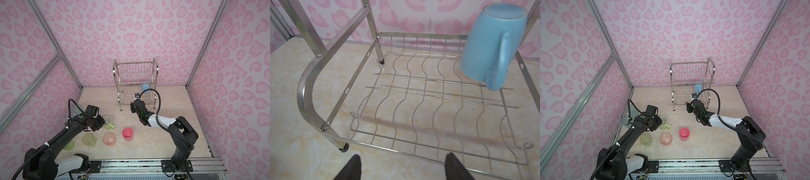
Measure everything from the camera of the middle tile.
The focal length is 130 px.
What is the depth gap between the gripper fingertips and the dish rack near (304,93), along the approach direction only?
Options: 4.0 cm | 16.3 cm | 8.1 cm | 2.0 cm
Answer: 8.1 cm
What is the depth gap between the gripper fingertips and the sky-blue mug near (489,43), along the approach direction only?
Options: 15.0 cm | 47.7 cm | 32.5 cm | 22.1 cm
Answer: 15.0 cm
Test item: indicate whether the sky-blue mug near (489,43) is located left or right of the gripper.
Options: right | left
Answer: right
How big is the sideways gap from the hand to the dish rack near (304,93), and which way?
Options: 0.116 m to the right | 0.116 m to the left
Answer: 0.116 m to the left
